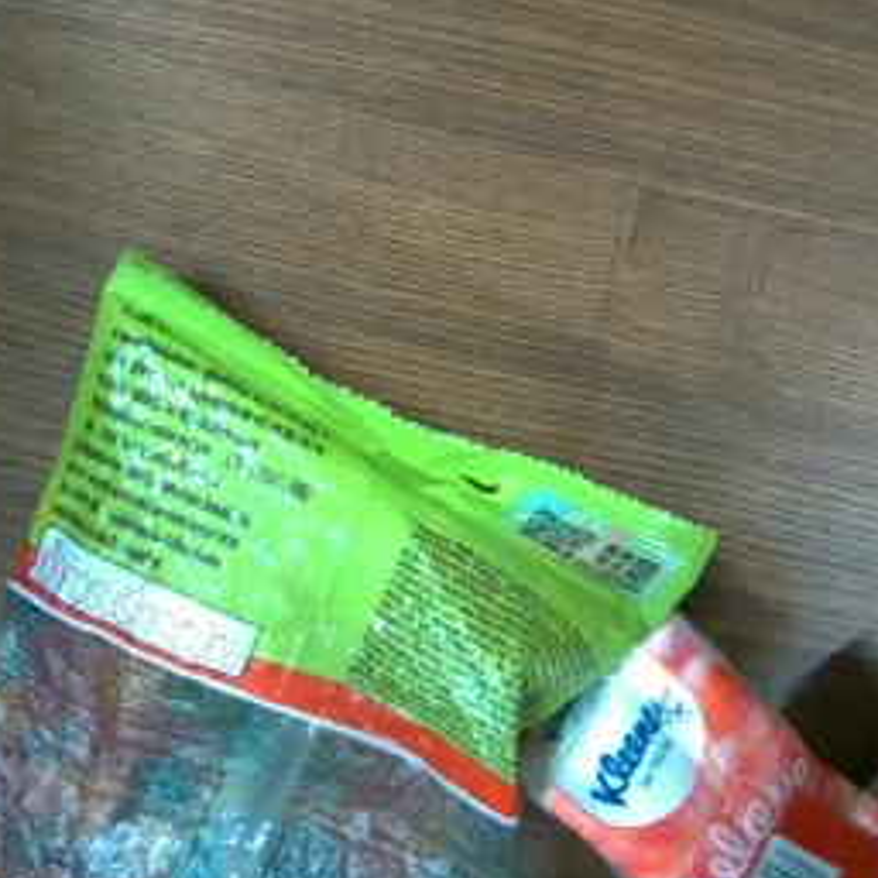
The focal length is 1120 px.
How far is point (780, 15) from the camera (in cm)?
28.4
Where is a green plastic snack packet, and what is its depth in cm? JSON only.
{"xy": [327, 591], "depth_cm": 22.2}
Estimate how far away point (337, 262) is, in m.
0.264
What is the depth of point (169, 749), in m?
0.228
